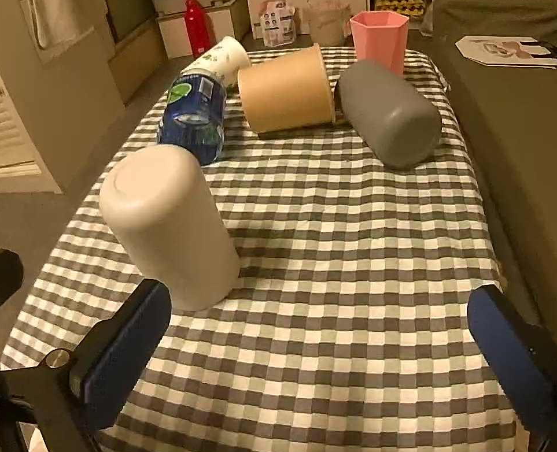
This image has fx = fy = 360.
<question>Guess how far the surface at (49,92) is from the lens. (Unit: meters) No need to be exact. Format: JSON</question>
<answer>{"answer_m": 1.10}</answer>
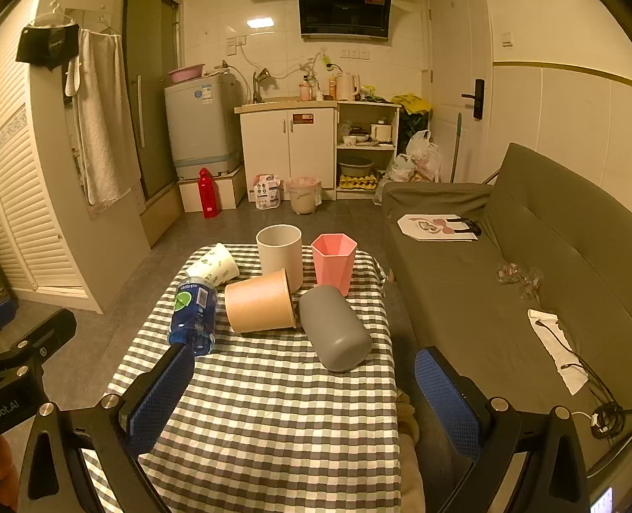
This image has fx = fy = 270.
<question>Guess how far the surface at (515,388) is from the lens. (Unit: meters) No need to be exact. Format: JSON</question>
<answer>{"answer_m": 0.45}</answer>
